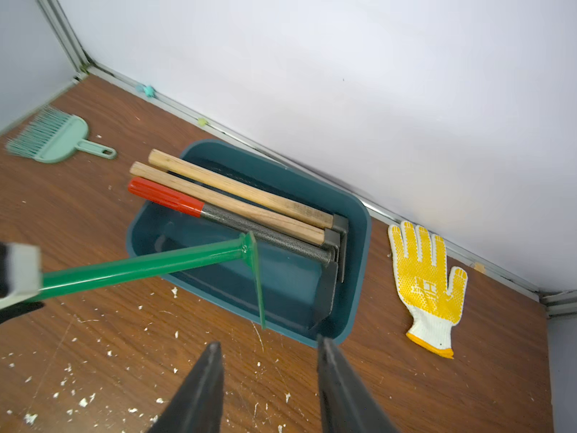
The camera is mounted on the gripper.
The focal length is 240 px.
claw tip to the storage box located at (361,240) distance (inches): 13.8
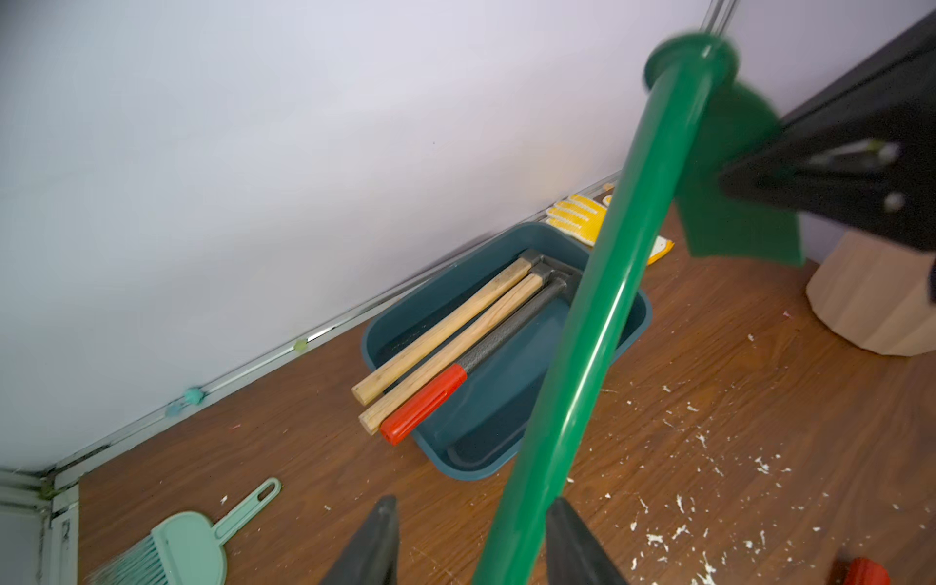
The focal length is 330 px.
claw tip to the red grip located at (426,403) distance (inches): 10.5
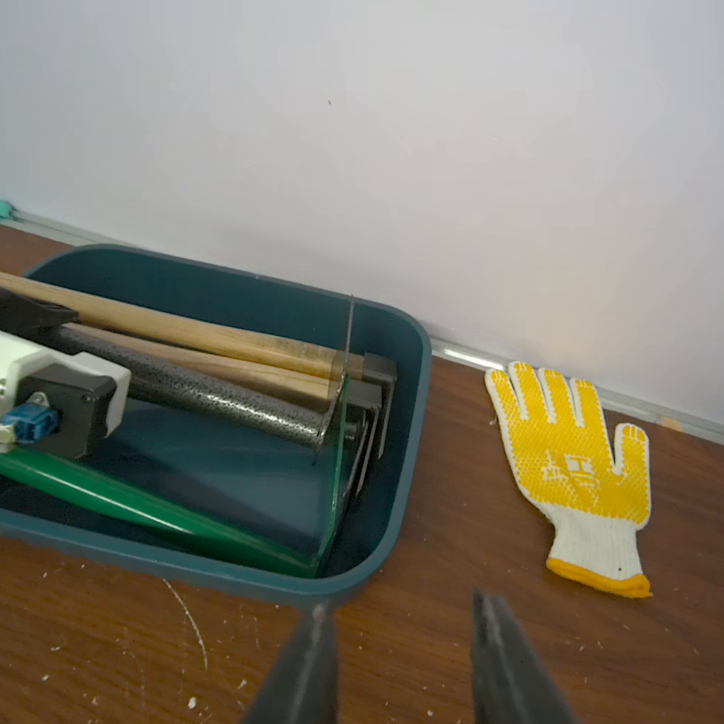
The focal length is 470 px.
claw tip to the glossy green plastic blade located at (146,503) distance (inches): 10.9
